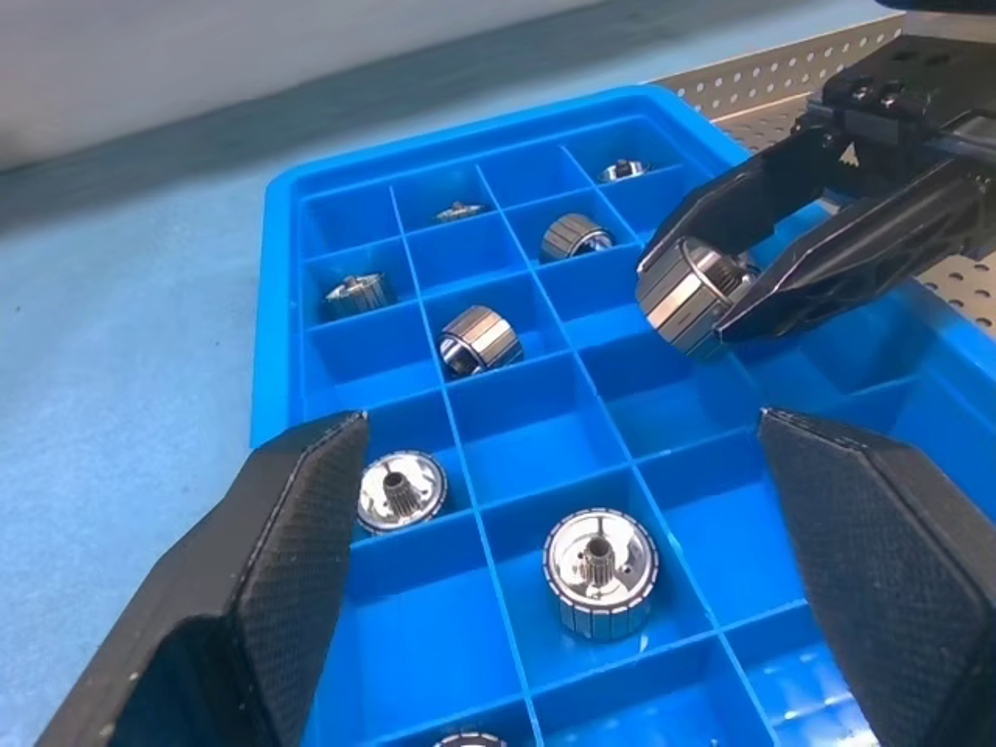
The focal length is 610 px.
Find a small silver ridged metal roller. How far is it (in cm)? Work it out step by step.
Position in the image: (599, 556)
Edges: (600, 509), (600, 638)
Size in pixels = 638 − 509 = 129 px
Actual size ≈ 3.8 cm
Depth = focal length × actual size ÷ size in pixels = 610 × 3.8 ÷ 129 = 18.0 cm
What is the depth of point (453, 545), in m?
0.199
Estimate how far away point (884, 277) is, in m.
0.158
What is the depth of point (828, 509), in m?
0.083
